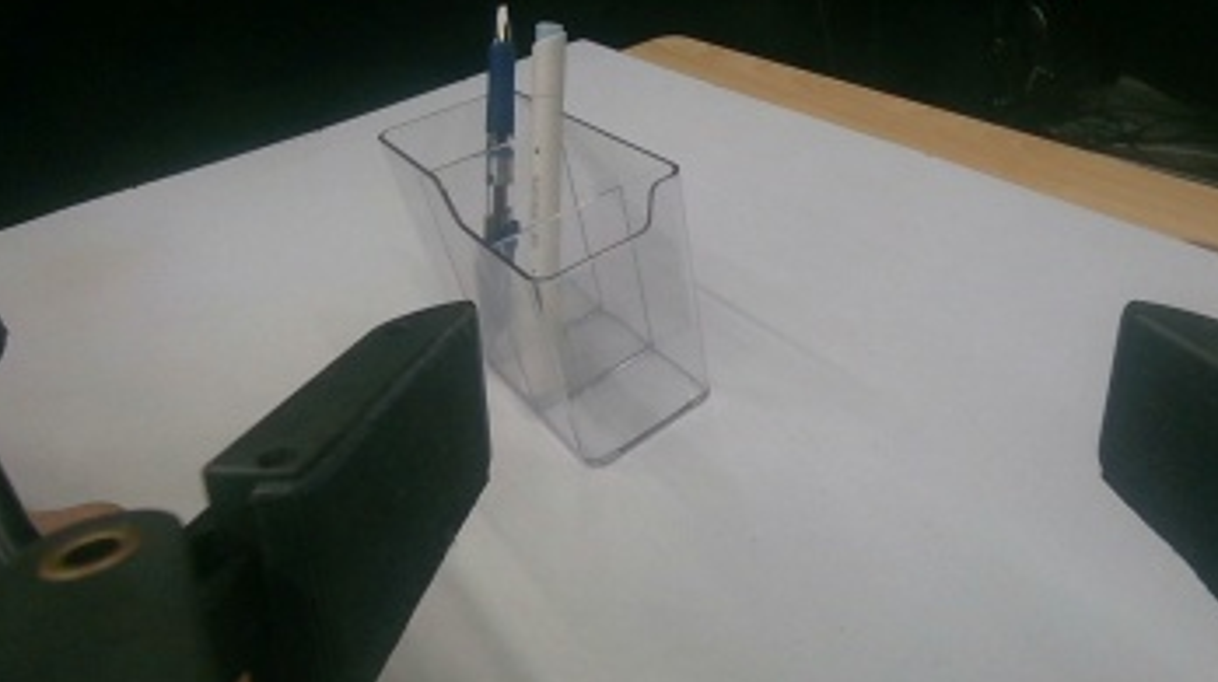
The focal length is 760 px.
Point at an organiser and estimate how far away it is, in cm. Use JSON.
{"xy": [575, 278], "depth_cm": 23.9}
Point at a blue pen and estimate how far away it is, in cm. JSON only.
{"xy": [498, 134], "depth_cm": 32.6}
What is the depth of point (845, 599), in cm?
23.2
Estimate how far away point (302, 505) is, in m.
0.062
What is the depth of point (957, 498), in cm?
25.8
